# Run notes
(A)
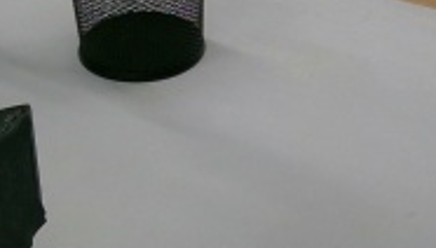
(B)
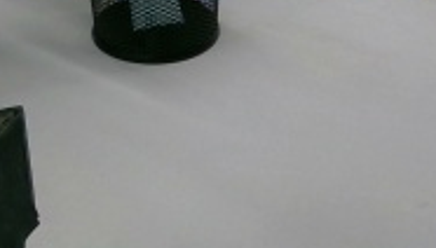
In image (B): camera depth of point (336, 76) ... 12 inches
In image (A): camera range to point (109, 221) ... 9 inches
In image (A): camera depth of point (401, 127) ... 11 inches
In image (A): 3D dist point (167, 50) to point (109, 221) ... 5 inches
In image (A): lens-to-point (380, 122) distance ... 11 inches
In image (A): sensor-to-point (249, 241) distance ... 8 inches
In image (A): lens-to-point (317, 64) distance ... 13 inches
